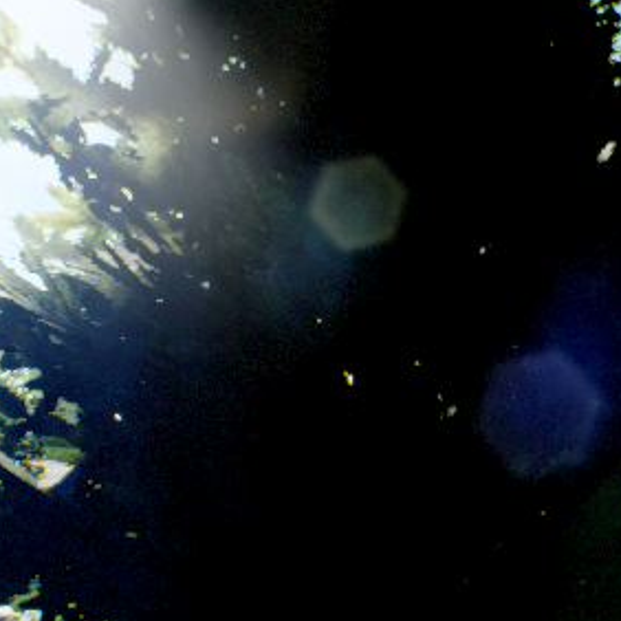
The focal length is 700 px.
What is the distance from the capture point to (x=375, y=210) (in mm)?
1603

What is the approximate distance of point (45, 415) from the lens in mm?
2470

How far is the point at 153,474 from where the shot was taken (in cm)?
208

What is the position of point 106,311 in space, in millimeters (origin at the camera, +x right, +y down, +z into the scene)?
(-641, -1, 2467)

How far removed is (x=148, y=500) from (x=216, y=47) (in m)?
1.26

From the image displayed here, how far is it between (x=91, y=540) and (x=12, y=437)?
24.3 inches

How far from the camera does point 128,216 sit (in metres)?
2.43

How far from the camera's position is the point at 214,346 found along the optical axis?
217 centimetres

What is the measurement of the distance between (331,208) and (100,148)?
105cm

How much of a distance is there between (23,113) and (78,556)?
150 cm

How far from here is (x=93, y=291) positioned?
2.47 meters

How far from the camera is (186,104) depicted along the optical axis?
2.26 meters

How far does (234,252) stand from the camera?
7.26ft

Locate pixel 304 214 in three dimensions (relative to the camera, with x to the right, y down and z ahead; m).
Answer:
(0.00, -0.27, 1.97)

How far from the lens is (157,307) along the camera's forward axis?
2175mm

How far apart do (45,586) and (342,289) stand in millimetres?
1134

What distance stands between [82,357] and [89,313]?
0.69ft

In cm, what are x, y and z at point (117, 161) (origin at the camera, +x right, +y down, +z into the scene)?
(-54, -44, 219)
